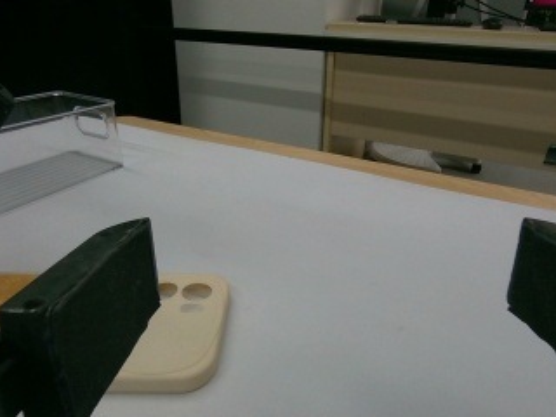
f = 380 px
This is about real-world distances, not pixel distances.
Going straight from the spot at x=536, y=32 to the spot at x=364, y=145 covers 100 centimetres.
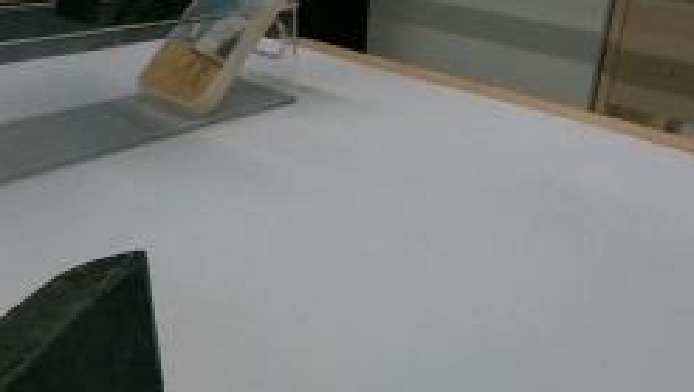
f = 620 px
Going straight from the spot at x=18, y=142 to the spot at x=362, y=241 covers 21 centimetres.
